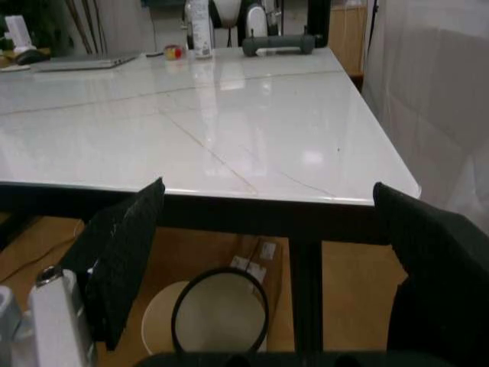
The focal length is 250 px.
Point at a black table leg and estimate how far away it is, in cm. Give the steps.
Position in the image: (306, 260)
Endpoints: (291, 296), (321, 295)
Size in the image = √((321 - 291)² + (296 - 295)²) = 30 px
Real size ≈ 4.4 cm
Distance = focal length × real size / size in the image = 250 × 4.4 / 30 = 36.7 cm
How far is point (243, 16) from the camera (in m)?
1.077
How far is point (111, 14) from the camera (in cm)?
259.5
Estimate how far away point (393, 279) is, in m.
1.163
